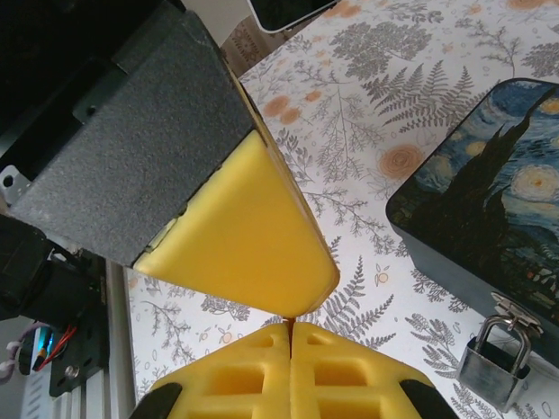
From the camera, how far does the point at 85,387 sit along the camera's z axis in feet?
1.173

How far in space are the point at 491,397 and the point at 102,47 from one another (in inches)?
9.24

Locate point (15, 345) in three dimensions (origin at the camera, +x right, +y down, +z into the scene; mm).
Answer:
(-329, 170, 441)

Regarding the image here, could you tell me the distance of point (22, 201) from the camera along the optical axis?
70 millimetres

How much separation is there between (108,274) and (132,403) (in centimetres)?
17.0

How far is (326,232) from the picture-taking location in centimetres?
32.0

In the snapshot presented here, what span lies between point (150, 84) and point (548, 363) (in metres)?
0.244

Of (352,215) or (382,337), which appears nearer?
(382,337)

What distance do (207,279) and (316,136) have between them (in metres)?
0.353

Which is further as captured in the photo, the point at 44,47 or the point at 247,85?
the point at 247,85

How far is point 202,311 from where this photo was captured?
0.338 metres

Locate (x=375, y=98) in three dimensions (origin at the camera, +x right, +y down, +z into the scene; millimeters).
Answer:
(108, -125, 391)

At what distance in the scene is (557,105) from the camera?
0.643 ft

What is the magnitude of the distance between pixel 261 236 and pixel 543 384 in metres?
0.213

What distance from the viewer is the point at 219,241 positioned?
0.218 feet

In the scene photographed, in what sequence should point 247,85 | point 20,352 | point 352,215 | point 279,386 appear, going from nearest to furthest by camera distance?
point 279,386 < point 352,215 < point 20,352 < point 247,85

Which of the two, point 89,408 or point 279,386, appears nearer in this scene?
point 279,386

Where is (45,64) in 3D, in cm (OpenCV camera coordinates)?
(-5.2, -3.2, 7.8)

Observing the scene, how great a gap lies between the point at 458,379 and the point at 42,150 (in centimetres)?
23.1

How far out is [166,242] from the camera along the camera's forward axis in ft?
0.212

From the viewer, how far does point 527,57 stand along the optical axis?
1.051 ft

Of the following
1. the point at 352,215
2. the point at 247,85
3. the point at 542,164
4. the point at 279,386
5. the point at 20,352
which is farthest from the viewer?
the point at 247,85

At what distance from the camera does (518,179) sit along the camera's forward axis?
0.603ft
